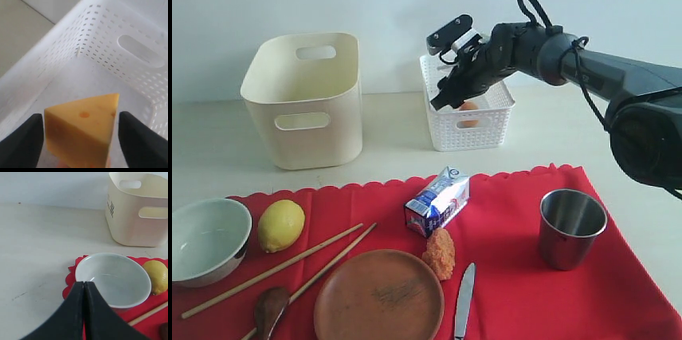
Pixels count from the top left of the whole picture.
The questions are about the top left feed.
Question: How far the fingers are from the yellow cheese wedge at (82, 130)? Spell it out.
Answer: Two centimetres

